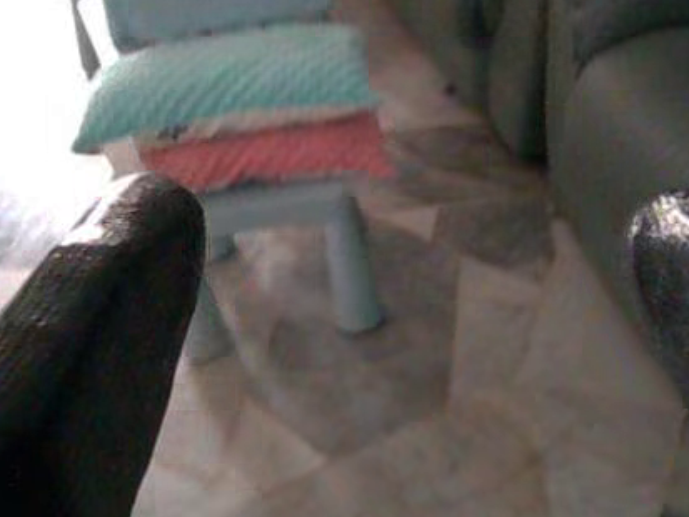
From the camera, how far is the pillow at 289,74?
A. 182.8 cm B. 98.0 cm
B
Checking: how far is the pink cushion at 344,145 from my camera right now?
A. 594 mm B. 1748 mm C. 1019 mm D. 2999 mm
C
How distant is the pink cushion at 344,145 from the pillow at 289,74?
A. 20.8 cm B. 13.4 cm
B
